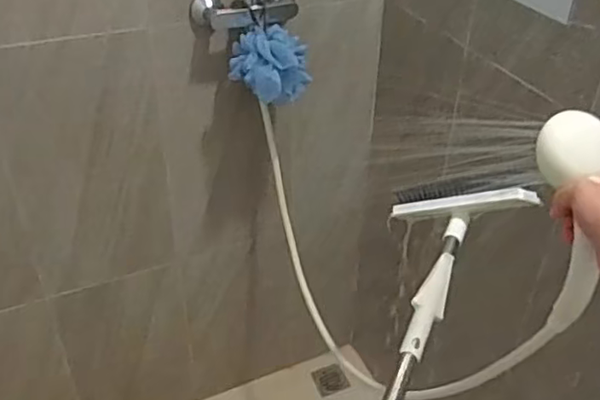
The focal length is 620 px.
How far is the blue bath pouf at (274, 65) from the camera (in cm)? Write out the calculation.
Opposite edges: (228, 75), (311, 76)
Real size ≈ 15.4 cm
Size in pixels = √((311 - 228)² + (76 - 75)²) = 83 px
Distance = focal length × real size / size in pixels = 620 × 15.4 / 83 = 115.0 cm
